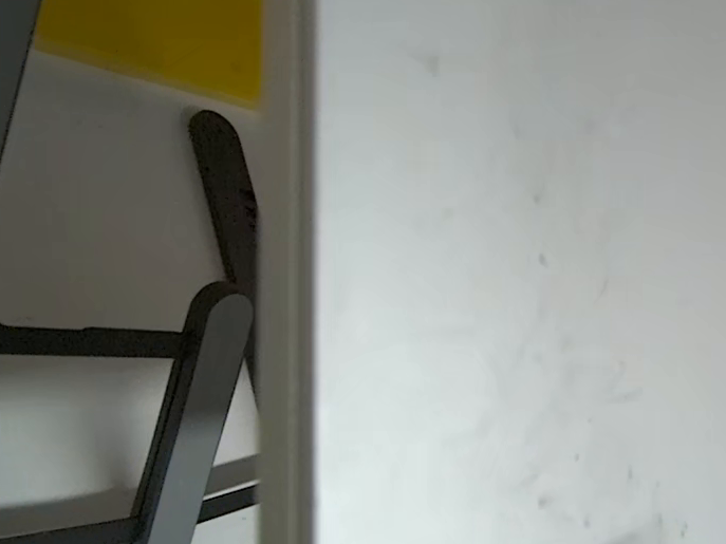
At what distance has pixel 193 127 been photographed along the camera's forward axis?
0.444 meters

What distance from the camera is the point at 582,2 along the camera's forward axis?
90 millimetres

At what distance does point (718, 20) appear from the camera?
13.1 cm

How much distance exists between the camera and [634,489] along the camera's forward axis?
0.096m

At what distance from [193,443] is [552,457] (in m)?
0.242

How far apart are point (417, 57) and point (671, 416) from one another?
0.236 ft

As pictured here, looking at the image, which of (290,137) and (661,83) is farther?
(661,83)

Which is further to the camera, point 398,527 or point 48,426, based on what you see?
point 48,426

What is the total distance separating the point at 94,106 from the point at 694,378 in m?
0.360

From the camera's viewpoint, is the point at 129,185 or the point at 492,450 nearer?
the point at 492,450

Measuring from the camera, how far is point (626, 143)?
0.322 ft

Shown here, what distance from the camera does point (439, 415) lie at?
2.67 inches

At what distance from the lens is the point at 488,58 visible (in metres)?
0.074

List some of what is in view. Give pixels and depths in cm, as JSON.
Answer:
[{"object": "lid", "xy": [560, 184], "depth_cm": 8.4}]

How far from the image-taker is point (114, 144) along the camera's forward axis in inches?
16.13

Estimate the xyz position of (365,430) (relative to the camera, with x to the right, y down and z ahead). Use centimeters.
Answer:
(0.1, 1.2, 6.3)

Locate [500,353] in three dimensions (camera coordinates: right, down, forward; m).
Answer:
(0.014, 0.008, 0.074)

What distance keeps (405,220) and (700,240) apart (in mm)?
78
